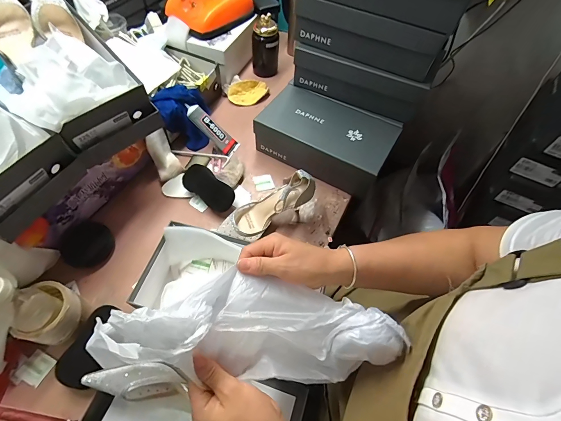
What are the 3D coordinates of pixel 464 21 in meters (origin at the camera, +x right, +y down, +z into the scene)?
(0.466, -0.480, 0.781)

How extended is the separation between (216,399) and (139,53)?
852mm

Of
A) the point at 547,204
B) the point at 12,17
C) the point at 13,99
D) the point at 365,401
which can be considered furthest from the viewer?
the point at 547,204

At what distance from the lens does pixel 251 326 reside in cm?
33.1

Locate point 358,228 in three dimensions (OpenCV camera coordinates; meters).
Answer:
(0.237, 0.055, 0.930)

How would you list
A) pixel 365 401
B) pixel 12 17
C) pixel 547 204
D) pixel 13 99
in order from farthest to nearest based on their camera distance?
pixel 547 204 → pixel 12 17 → pixel 13 99 → pixel 365 401

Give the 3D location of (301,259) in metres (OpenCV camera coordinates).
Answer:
(0.025, 0.058, 0.361)

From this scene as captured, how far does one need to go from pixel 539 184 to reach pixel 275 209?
0.676m

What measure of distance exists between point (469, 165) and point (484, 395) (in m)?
1.117

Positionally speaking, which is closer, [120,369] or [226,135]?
[120,369]

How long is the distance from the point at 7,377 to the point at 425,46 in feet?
2.985

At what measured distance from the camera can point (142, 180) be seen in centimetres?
67.5

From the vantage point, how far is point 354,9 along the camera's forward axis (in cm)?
57.4

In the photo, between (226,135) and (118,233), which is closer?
(118,233)

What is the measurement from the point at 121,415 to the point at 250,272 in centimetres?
33.8

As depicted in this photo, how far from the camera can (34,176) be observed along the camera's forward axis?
44.8 centimetres

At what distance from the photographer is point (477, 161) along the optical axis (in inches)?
44.99

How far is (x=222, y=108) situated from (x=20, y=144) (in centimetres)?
54.5

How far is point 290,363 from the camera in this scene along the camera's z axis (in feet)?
1.222

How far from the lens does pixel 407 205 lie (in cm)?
89.1

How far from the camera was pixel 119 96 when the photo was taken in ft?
1.618

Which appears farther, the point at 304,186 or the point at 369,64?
the point at 369,64

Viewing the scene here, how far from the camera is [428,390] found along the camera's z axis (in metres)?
0.270
